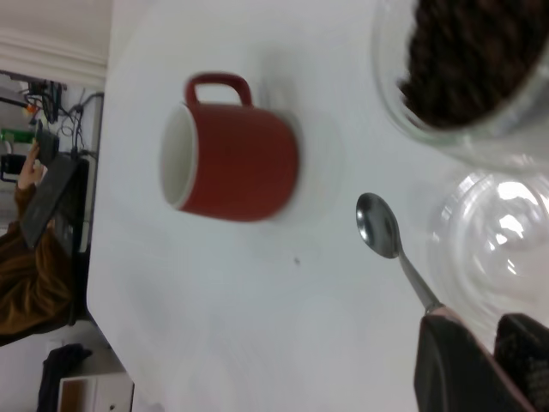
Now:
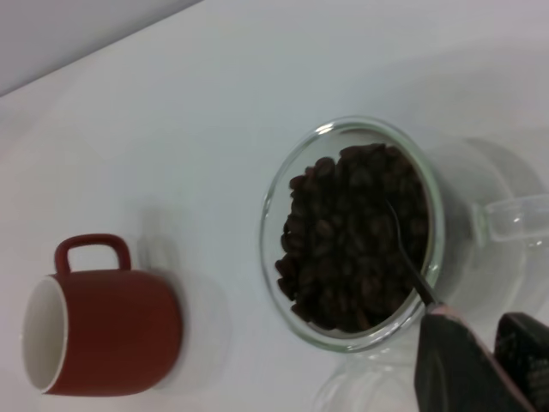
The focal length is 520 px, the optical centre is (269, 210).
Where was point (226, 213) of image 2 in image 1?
[346, 43]
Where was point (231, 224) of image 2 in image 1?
[350, 54]
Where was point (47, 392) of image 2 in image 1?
[180, 204]
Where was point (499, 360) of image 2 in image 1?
on the gripper
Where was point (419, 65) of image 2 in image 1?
out of view
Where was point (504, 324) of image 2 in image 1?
on the gripper
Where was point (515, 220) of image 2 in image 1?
out of view
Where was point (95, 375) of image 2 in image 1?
[220, 192]
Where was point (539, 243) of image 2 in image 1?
out of view
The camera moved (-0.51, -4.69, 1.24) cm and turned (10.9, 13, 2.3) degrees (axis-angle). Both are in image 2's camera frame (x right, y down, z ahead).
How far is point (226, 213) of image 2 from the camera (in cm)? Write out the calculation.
Match in image 1: (346, 43)
Lens distortion: small
With the camera's turn undone = (346, 43) rotated by (-10.9, -13, -2.3) degrees = (222, 148)
Parallax in y = 148 - 213 = -65 px
Pixels from centre = 148 - 210 = -62 px
Depth = (focal length * move down - pixels from centre * move ahead) / parallax = (520 * (-4.69) - (-62) * 1.24) / (-65) = (-2438.8 - (-76.88)) / (-65) = -2361.92 / (-65) = 36.3 cm
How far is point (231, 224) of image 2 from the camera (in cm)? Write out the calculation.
Match in image 1: (350, 54)
Lens distortion: small
With the camera's turn undone = (350, 54) rotated by (-10.9, -13, -2.3) degrees = (226, 158)
Parallax in y = 158 - 224 = -66 px
Pixels from centre = 158 - 210 = -52 px
Depth = (focal length * move down - pixels from centre * move ahead) / parallax = (520 * (-4.69) - (-52) * 1.24) / (-66) = (-2438.8 - (-64.48)) / (-66) = -2374.32 / (-66) = 36.0 cm
